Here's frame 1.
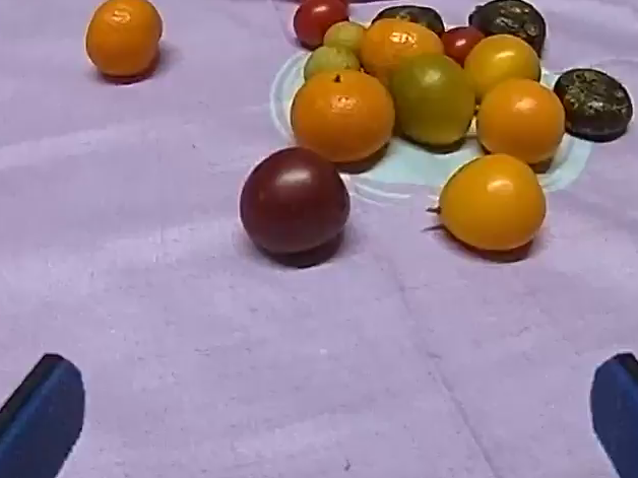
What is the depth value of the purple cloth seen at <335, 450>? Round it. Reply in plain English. Maybe 17 centimeters.
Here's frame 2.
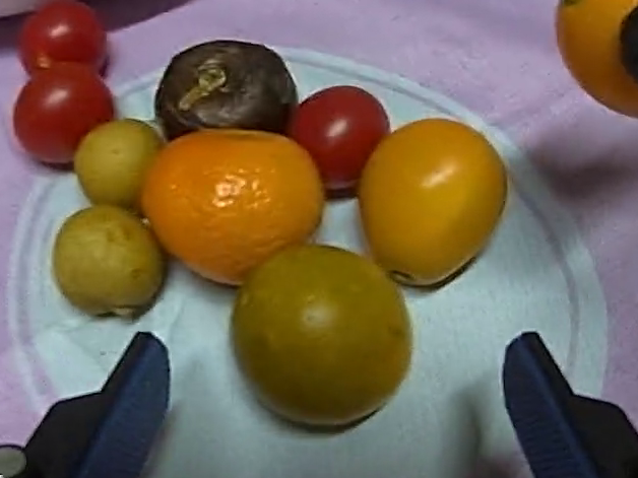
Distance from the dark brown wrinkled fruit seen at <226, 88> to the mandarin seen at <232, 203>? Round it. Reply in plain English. Around 5 centimeters, point to point.
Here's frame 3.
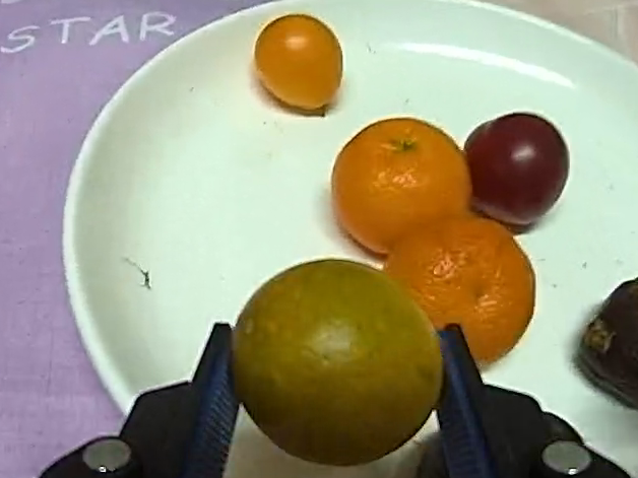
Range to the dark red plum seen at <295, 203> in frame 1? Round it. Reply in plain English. Close to 21 centimeters.
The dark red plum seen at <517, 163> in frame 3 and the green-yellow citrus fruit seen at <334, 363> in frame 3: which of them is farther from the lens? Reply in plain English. The dark red plum is deeper.
